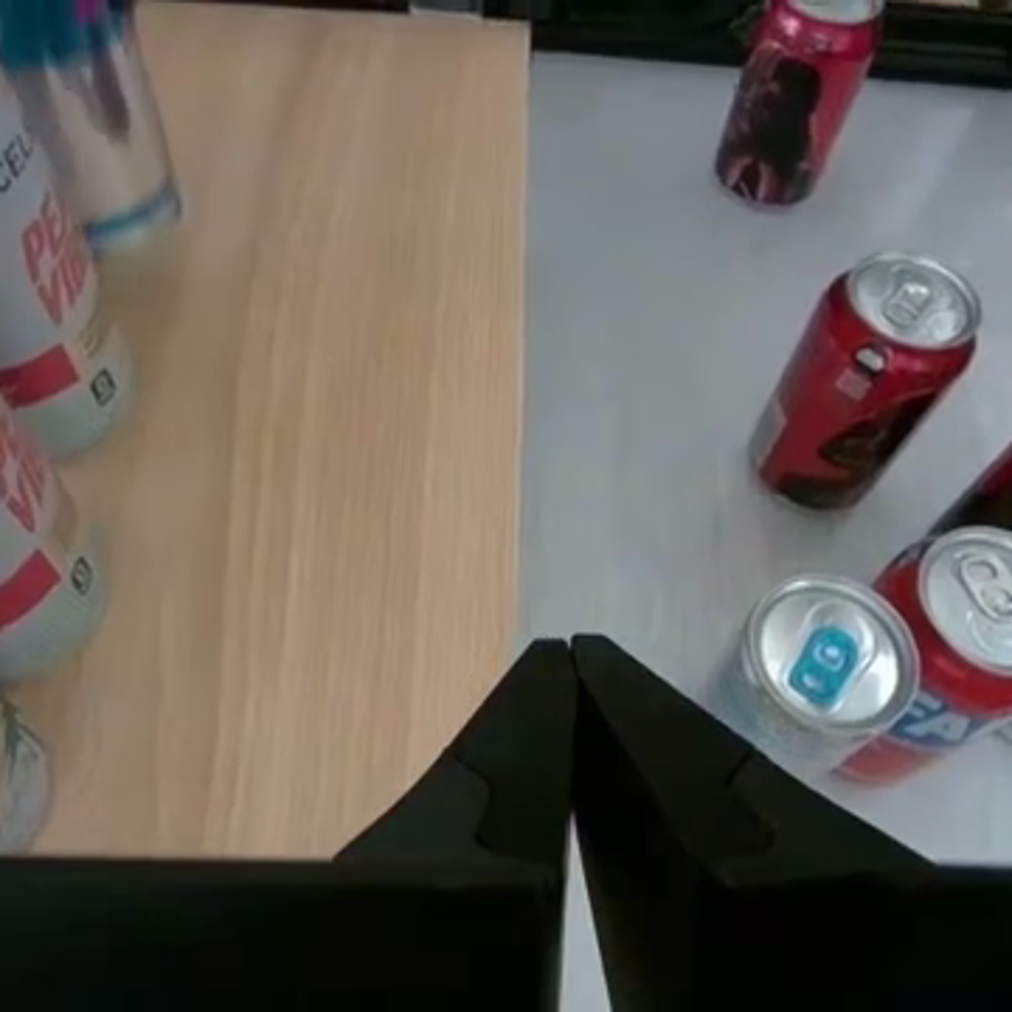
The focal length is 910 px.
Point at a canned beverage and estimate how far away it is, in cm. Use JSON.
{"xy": [889, 341], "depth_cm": 35.8}
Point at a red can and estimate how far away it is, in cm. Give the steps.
Position in the image: (813, 52)
Edges: (743, 75), (843, 111)
Span in the image = √((843 − 743)² + (111 − 75)²) = 106 px
Actual span ≈ 6.0 cm
Distance = focal length × actual span / span in the image = 910 × 6.0 / 106 = 51.5 cm
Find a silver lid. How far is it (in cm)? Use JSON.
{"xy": [1002, 600], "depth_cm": 30.1}
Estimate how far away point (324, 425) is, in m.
0.290
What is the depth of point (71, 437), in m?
0.265
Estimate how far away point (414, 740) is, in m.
0.239
